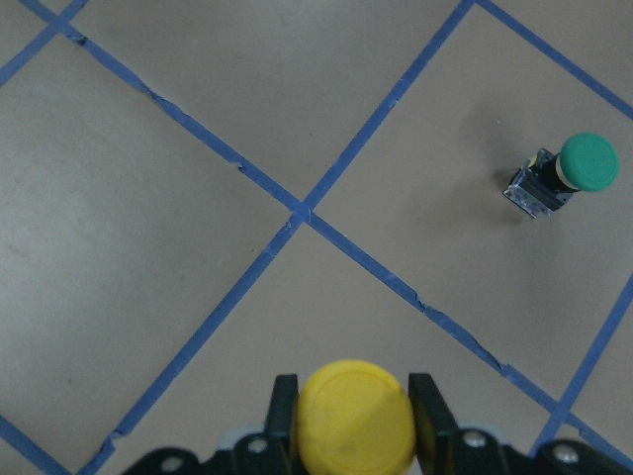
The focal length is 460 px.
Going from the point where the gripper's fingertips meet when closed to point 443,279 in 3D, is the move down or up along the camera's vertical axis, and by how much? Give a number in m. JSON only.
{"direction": "up", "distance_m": 0.026}

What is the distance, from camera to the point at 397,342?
1.088ft

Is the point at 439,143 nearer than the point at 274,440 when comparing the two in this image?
No

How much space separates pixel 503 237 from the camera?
352 millimetres

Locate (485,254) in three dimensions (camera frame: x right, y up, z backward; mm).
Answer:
(126, -13, -348)

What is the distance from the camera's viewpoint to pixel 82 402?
1.012 feet

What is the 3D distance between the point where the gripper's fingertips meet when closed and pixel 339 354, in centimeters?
16.9

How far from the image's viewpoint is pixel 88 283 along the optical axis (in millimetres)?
322

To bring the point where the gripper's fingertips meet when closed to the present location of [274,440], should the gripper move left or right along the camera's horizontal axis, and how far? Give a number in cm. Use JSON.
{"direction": "left", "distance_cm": 2.3}

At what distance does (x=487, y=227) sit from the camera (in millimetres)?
352

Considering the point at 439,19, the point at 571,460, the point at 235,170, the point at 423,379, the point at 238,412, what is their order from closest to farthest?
the point at 571,460
the point at 423,379
the point at 238,412
the point at 235,170
the point at 439,19

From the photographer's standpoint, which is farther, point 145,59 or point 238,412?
point 145,59

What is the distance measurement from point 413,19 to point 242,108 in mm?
160

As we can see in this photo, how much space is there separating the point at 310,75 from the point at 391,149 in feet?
0.284

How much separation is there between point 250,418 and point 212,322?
0.071m

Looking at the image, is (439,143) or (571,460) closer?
(571,460)

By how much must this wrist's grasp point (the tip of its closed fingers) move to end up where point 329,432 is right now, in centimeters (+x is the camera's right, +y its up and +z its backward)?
(-0.9, 0.2, 2.9)

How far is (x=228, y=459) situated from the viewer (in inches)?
4.36

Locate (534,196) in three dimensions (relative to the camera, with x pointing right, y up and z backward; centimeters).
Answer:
(15.7, 3.0, -33.4)

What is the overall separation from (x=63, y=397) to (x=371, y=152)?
0.910 ft

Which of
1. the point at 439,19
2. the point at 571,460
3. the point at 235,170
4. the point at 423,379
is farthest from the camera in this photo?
the point at 439,19

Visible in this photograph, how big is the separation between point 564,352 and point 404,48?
26.5 cm

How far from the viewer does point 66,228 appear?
0.327 meters

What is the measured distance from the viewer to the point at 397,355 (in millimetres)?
330

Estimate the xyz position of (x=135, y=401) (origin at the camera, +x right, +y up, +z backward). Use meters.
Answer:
(-0.124, -0.111, -0.311)

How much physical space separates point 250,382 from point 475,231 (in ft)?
0.654

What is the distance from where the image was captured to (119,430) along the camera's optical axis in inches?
12.09
